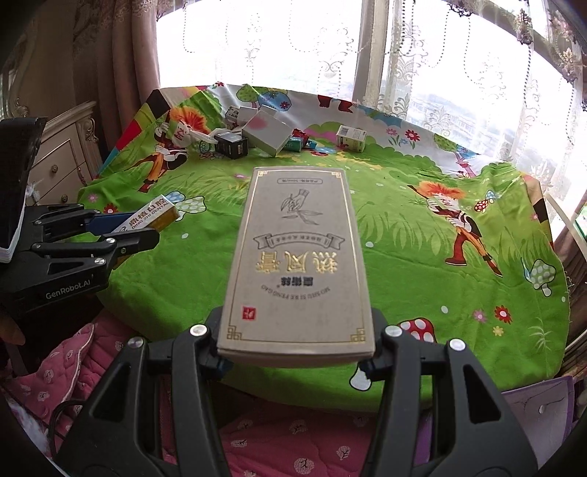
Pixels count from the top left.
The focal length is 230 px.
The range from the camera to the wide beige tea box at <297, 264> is 8 cm.
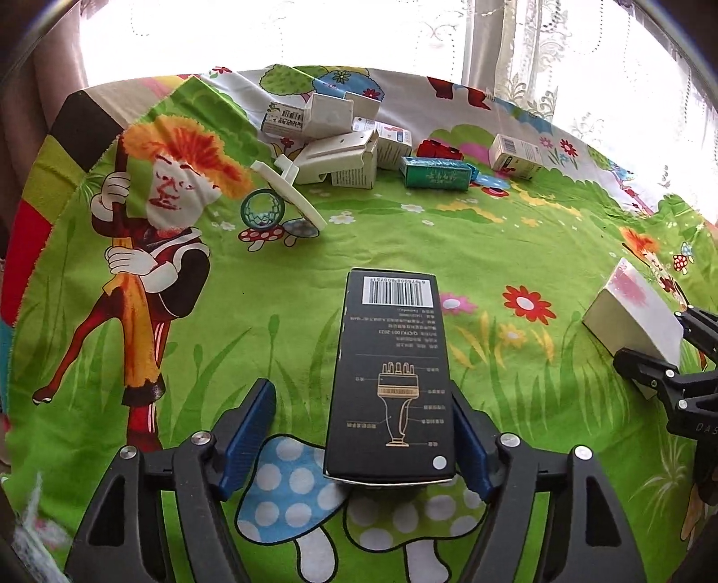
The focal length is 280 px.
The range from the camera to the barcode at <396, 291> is 12 cm.
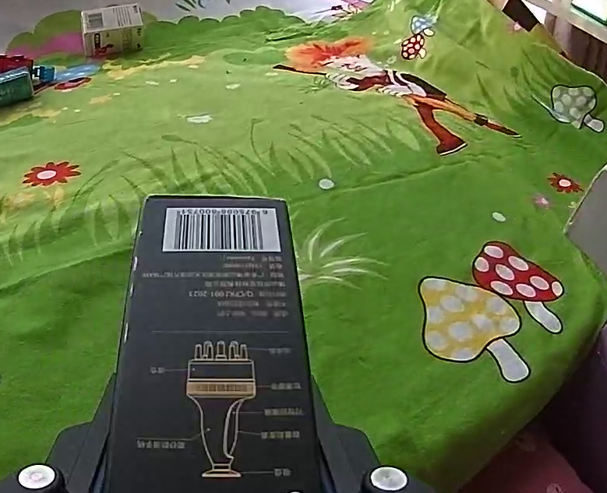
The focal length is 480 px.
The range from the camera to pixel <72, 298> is 22 cm.
